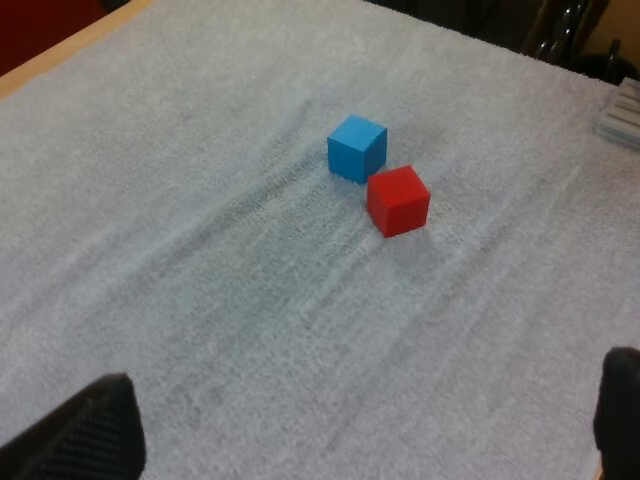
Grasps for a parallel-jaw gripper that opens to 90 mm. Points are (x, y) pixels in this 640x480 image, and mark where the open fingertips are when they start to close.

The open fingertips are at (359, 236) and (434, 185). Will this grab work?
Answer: Yes

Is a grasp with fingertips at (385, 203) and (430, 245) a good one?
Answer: No

